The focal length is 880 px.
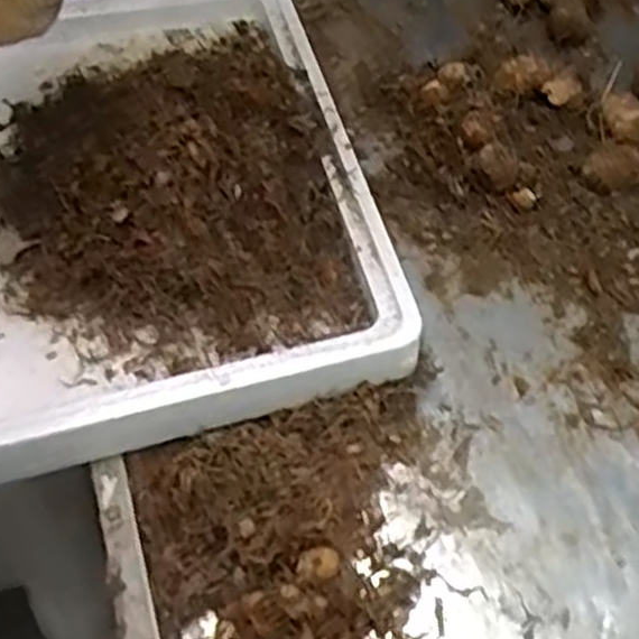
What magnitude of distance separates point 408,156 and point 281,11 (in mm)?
213

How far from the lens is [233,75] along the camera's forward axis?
2.370 feet

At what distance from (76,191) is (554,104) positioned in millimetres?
398

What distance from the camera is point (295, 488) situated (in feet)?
1.848

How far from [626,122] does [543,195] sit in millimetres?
101

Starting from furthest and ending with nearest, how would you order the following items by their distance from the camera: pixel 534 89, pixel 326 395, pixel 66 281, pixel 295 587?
pixel 534 89 > pixel 66 281 > pixel 326 395 > pixel 295 587

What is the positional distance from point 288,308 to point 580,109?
0.320 metres

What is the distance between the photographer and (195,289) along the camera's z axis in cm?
62.0

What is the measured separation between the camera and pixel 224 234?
0.637 metres

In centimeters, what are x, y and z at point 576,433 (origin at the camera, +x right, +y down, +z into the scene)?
(17.1, 7.6, 57.7)

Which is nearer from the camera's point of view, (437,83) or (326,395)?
(326,395)

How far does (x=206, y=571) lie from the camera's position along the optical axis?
0.534 metres

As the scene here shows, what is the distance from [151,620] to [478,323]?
0.284m

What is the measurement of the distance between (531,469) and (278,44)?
1.526ft

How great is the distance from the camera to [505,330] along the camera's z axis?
24.74 inches

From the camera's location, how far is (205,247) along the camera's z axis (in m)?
0.629

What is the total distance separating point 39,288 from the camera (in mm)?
653

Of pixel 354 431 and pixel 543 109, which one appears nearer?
pixel 354 431

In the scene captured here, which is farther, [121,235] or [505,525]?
[121,235]

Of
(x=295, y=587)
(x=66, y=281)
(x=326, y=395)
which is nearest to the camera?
(x=295, y=587)

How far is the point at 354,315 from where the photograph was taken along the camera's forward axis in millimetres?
615

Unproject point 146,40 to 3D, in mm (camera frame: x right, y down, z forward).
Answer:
(-165, -268, 849)

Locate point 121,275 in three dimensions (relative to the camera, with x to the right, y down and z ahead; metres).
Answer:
(-0.134, -0.032, 0.629)
